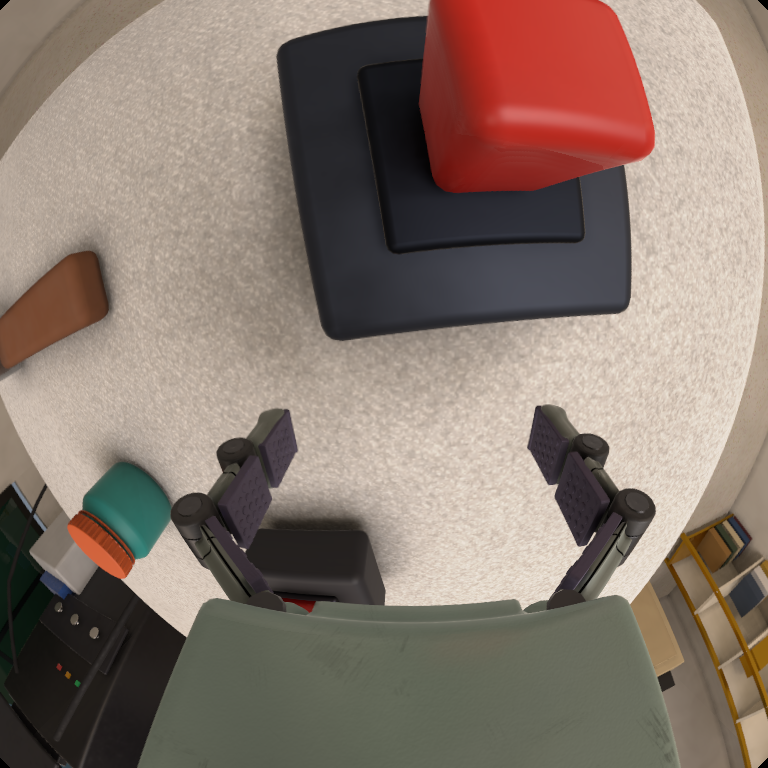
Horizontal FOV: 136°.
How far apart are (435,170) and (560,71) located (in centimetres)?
4.9

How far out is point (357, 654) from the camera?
35mm

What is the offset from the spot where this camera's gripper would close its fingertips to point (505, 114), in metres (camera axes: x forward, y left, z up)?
(-0.108, -0.004, 0.056)

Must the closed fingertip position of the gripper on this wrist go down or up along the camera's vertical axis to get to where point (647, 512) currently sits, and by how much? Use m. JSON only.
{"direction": "down", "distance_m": 0.017}

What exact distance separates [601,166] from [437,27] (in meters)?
0.04

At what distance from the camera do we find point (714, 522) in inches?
55.45

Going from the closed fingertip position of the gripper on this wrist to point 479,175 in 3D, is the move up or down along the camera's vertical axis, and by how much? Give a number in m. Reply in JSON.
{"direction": "up", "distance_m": 0.063}

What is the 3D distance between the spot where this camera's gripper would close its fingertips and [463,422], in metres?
0.07

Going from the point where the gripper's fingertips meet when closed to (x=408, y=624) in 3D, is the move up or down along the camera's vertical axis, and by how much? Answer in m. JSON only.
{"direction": "down", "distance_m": 0.018}

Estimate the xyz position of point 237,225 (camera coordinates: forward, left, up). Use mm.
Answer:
(153, 82, 89)

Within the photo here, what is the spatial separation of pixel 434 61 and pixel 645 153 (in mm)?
39

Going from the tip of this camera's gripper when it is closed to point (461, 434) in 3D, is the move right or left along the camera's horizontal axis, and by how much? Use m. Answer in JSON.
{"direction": "right", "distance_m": 0.037}

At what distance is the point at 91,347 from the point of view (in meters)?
0.19

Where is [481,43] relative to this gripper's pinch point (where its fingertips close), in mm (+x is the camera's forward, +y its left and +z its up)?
(-113, -1, 67)

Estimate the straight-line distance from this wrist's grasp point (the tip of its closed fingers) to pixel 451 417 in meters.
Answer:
0.07

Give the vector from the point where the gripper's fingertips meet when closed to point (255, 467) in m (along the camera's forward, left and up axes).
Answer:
(-0.035, 0.057, -0.009)

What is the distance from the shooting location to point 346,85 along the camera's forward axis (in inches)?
3.00

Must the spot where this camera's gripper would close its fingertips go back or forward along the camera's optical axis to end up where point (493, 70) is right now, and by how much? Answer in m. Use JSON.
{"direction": "back", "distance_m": 0.111}

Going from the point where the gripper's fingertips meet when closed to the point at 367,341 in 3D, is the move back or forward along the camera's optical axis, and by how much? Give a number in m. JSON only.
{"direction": "forward", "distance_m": 0.041}

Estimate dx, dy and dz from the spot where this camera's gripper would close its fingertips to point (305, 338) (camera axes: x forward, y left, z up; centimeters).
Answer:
(4.2, 5.7, 4.6)
